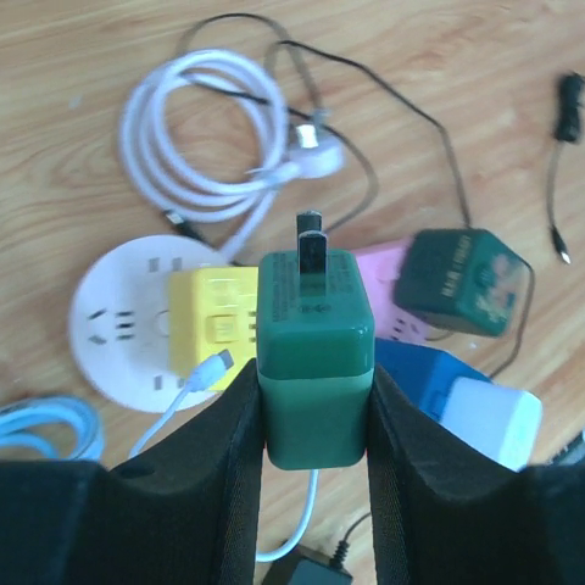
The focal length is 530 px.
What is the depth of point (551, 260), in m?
0.477
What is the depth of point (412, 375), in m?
0.306
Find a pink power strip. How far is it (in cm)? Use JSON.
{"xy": [378, 258], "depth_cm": 34.5}
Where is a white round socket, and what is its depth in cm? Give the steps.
Location: (120, 304)
Endpoints: (108, 396), (166, 236)
Size in the image = √((166 − 108)² + (396 − 236)²) = 170 px
Physical size ≈ 9.3 cm
Depth = focal length × physical size / size in the image = 530 × 9.3 / 170 = 29.0 cm
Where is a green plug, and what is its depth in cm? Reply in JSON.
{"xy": [313, 323], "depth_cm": 11.3}
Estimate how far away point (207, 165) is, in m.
0.336
